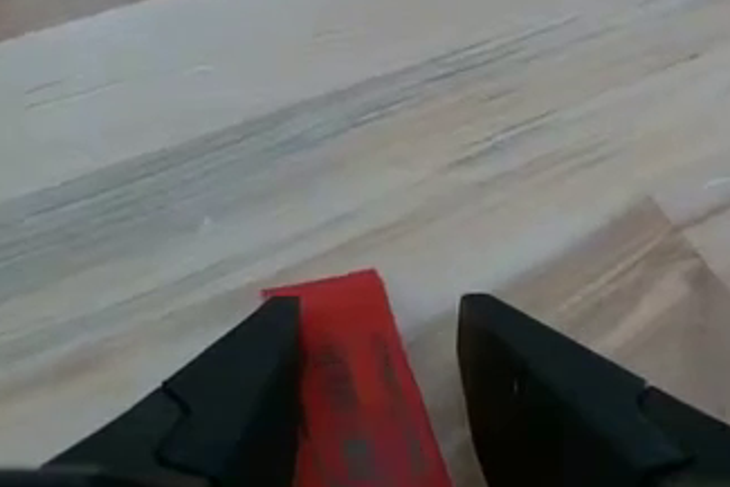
As shown by the wrist cam, the gripper reaches the small red strip in aim by moving down.
Seen from the camera, the small red strip lies at a depth of 10 cm.
